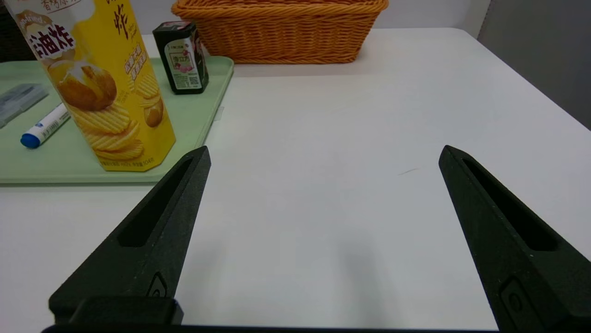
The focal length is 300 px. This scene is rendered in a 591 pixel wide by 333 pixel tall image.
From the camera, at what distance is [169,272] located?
81 millimetres

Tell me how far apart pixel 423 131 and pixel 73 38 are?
0.313m

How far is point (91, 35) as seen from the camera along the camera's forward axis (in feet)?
0.656

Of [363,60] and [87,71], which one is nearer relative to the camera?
[87,71]

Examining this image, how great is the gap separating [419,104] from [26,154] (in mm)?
435

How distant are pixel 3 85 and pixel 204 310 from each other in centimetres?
47.7

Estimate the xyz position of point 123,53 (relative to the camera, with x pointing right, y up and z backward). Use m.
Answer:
(-0.132, 0.086, -0.224)

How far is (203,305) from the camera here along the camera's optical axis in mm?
186

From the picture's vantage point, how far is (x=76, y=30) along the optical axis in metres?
0.194

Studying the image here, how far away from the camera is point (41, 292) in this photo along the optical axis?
0.641ft

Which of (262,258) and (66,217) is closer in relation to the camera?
(262,258)

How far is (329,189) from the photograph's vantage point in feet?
0.850

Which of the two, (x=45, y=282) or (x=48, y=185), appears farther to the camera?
(x=48, y=185)

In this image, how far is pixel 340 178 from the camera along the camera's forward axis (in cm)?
26.9

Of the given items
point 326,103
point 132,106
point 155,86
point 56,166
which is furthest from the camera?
point 326,103

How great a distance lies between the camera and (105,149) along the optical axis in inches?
10.28

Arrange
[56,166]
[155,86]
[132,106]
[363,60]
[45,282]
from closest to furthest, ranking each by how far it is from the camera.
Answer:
[45,282] < [132,106] < [155,86] < [56,166] < [363,60]

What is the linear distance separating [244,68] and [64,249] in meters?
0.326

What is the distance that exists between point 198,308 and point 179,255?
0.117 meters

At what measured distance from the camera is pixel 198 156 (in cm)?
11.1

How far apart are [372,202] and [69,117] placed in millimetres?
361

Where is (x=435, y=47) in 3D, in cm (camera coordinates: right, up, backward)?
(23.0, 20.2, -49.8)

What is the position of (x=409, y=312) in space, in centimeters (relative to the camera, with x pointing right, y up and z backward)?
(6.7, -8.6, -17.9)
